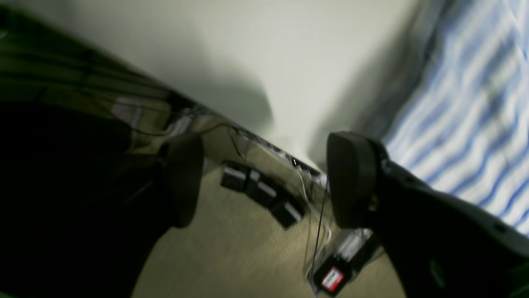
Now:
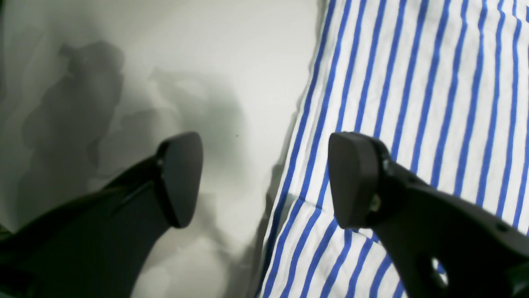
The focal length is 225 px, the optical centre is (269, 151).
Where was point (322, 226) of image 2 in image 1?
[495, 39]
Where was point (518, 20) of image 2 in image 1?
out of view
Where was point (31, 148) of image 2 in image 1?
out of view
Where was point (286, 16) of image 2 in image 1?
out of view
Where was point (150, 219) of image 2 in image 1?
on the gripper
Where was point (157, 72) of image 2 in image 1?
out of view
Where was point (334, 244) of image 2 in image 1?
[502, 65]
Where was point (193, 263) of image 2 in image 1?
[288, 72]
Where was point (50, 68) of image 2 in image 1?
out of view
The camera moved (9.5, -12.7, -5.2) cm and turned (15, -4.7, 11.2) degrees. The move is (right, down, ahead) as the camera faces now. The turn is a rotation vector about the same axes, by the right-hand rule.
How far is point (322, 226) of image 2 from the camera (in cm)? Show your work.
Same point in image 1: (495, 39)
Lens distortion: too large to triangulate
Depth ≈ 19.7 cm
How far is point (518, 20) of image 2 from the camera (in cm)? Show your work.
Same point in image 1: out of view, so can't triangulate
Depth ≈ 17.8 cm
